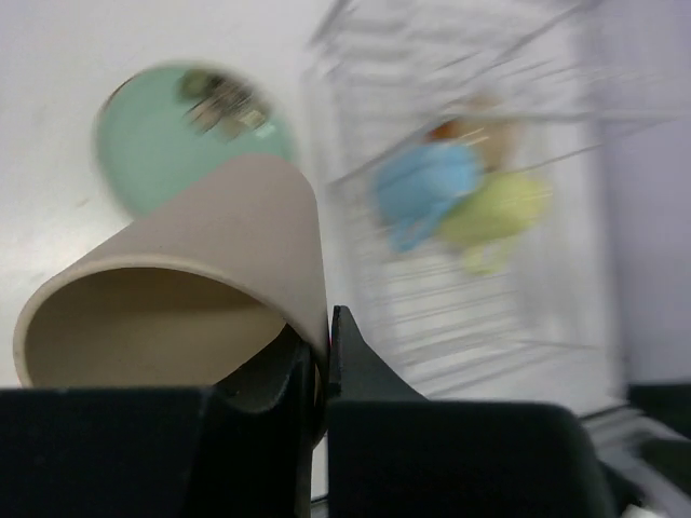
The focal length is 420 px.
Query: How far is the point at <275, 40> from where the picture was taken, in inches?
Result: about 20.9 inches
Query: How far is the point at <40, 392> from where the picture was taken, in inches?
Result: about 1.3 inches
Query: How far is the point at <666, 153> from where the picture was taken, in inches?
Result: about 26.2 inches
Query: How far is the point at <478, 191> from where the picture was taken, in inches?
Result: about 17.6 inches
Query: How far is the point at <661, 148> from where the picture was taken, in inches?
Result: about 26.5 inches
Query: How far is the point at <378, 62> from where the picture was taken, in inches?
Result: about 22.9 inches
